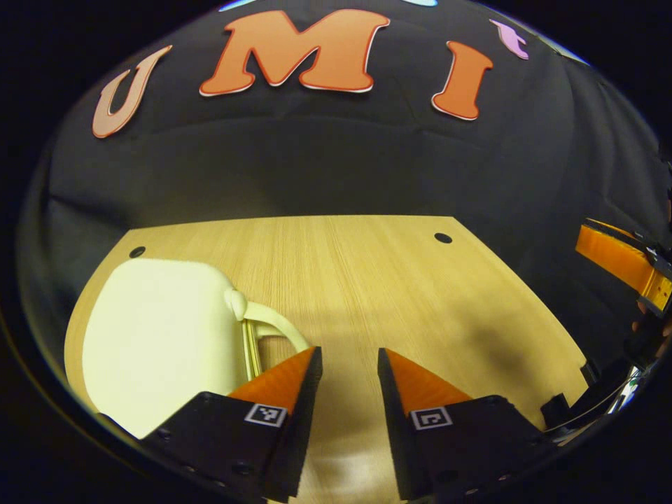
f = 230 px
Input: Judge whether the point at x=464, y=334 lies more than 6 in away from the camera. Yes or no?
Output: yes
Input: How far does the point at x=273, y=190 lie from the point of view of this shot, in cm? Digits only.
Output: 56.8
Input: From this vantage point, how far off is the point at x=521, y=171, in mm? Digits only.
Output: 410
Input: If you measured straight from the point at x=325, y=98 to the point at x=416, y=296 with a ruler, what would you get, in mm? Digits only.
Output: 523
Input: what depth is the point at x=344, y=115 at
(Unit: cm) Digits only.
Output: 43.9
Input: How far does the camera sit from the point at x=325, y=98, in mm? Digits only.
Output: 396
